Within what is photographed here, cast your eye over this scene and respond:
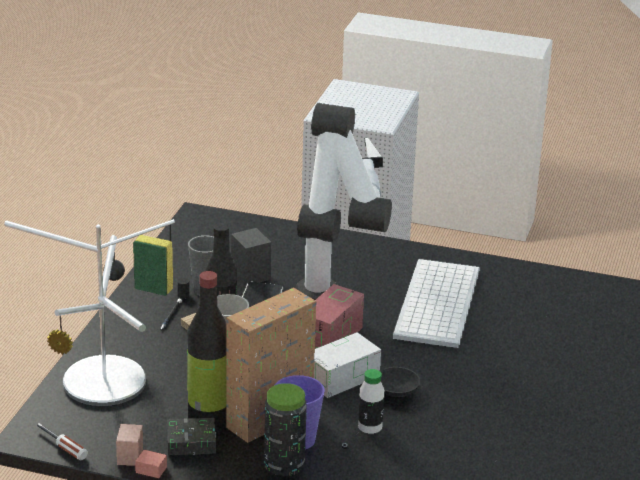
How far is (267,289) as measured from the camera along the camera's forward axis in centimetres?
345.2

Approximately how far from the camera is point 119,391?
3113mm

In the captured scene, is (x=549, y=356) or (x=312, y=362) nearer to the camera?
(x=312, y=362)

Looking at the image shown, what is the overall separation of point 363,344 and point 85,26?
382.3 centimetres

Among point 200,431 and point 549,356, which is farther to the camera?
point 549,356

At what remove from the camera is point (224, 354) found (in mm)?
2976

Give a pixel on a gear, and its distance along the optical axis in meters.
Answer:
[59, 341], 3.007 meters

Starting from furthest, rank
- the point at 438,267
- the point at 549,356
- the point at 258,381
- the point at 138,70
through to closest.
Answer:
the point at 138,70 → the point at 438,267 → the point at 549,356 → the point at 258,381

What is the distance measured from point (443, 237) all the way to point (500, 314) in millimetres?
1915

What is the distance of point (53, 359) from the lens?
4.661 metres

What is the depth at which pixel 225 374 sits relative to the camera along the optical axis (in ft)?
9.841

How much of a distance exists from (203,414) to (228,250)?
0.362m

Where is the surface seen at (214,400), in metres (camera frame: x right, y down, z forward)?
(-0.188, 0.286, 3.011)

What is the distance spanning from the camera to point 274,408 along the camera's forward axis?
286.1 cm

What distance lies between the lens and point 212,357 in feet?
9.725

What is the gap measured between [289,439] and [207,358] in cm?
21.3

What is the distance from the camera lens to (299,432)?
9.471 feet

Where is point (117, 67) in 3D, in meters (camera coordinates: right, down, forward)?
(-0.764, -0.651, 6.383)
